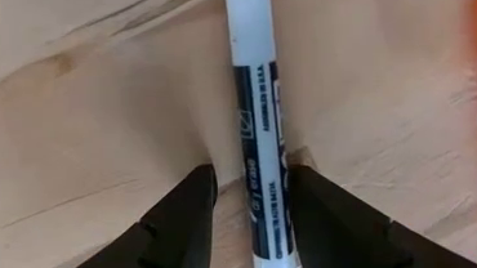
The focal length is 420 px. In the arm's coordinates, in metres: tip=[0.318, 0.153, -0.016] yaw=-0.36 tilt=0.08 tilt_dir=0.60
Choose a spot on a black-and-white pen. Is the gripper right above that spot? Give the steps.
Black-and-white pen: pixel (252, 112)
Spot straight below the gripper: (250, 184)
Error right in the image ≈ -0.003 m
Error up in the image ≈ 0.025 m
Image right, in the arm's axes = (cos(yaw), sin(yaw)) = (cos(-0.36), sin(-0.36)) = (0.936, -0.352)
Image up, in the arm's axes = (-sin(yaw), cos(yaw)) = (0.352, 0.936)
Move = error right * image right + error up * image up = -0.003 * (0.936, -0.352) + 0.025 * (0.352, 0.936) = (0.006, 0.024) m
Goal = tip + move = (0.318, 0.153) + (0.006, 0.024) = (0.324, 0.177) m
Length of the move = sqrt(0.006^2 + 0.024^2) = 0.025 m
Lined up (within 0.02 m)? 0.025 >= 0.02, so no
